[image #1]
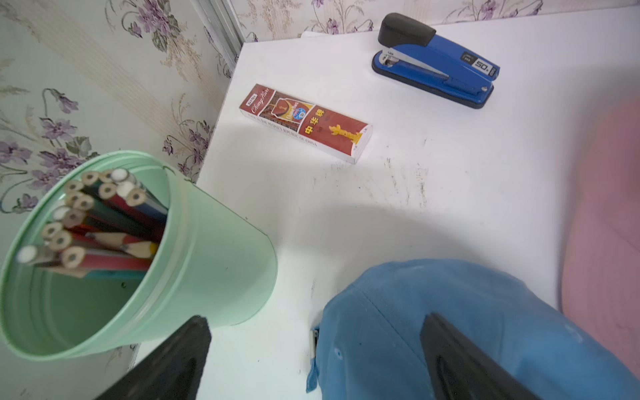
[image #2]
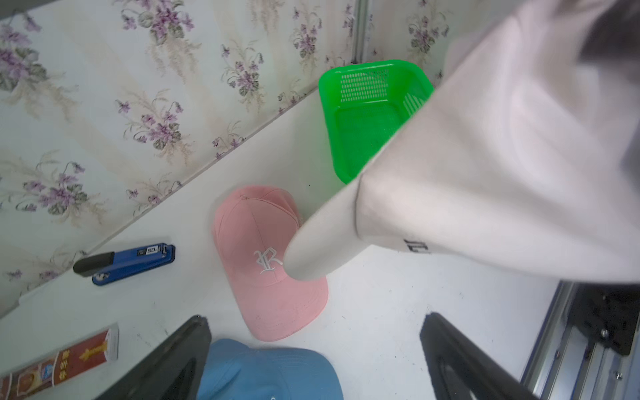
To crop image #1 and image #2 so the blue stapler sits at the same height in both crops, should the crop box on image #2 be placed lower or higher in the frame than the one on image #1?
Lower
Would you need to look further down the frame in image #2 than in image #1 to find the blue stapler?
Yes
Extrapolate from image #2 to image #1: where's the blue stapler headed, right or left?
Right
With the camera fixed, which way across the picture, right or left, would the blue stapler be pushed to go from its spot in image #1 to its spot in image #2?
Left
